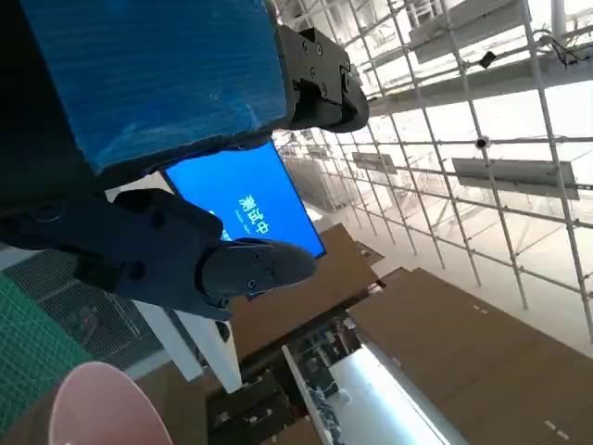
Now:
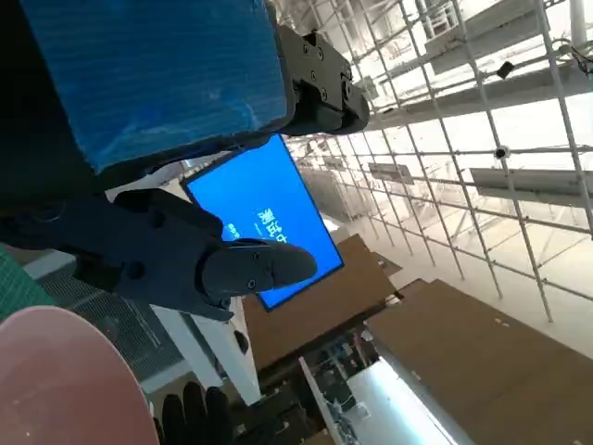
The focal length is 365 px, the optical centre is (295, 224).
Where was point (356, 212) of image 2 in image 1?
[339, 202]
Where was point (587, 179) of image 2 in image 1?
[564, 169]
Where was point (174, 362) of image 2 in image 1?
[154, 351]
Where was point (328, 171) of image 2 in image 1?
[312, 160]
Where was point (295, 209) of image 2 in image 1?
[277, 197]
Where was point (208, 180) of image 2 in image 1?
[186, 167]
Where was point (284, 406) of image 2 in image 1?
[267, 394]
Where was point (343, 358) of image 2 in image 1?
[325, 345]
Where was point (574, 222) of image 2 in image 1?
[550, 212]
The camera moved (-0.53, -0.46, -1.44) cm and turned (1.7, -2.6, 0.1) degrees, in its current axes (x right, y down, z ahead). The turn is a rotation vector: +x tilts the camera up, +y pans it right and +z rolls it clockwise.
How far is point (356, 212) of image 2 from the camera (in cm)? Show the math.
In image 1: (339, 202)
Lens distortion: small
Corrected for the turn = (339, 202) rotated by (-1.7, 2.6, -0.1) degrees = (356, 213)
Parallax in y = 213 - 212 = 1 px, too small to triangulate
Estimated depth: about 614.7 cm
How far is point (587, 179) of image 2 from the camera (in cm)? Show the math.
In image 1: (564, 169)
Lens distortion: small
Corrected for the turn = (564, 169) rotated by (-1.7, 2.6, -0.1) degrees = (589, 178)
Parallax in x = 589 - 587 = 2 px, too small to triangulate
Estimated depth: about 268.8 cm
